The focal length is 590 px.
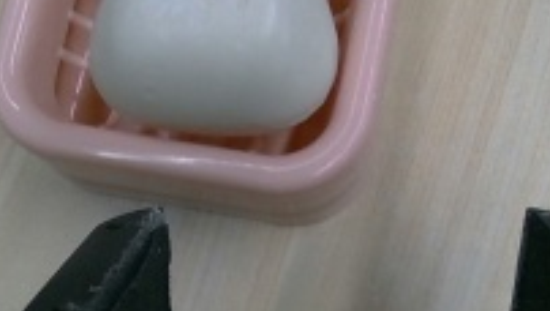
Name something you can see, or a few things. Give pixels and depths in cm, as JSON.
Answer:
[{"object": "dish", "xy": [164, 165], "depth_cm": 12.3}]

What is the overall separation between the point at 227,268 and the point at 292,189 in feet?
0.126

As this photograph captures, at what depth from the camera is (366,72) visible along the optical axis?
0.404 feet

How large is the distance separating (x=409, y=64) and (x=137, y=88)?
0.075 m

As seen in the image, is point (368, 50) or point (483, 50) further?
point (483, 50)

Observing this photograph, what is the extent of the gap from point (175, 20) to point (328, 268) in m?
0.069

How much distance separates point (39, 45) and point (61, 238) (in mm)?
49

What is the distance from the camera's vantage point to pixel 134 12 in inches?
4.52

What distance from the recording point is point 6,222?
0.509 ft

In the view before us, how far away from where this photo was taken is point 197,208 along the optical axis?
0.149 metres

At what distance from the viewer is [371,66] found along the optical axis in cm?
12.4

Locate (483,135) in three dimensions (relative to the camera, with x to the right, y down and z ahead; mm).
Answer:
(53, -5, 151)

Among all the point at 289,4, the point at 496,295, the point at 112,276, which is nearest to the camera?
the point at 112,276

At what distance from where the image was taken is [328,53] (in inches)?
4.69

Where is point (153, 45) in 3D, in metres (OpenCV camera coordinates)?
(-0.023, -0.020, 0.114)

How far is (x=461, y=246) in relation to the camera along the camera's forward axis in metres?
0.144

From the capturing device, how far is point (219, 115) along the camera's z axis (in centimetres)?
11.8

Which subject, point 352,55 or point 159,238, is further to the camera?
point 352,55
